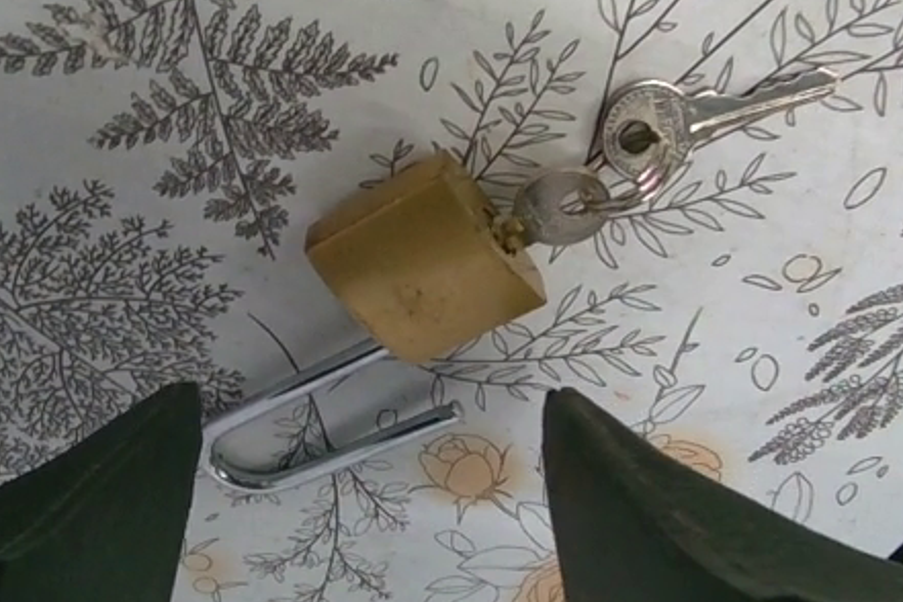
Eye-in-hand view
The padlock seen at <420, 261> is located 2.9 cm from the end effector's fingertips.
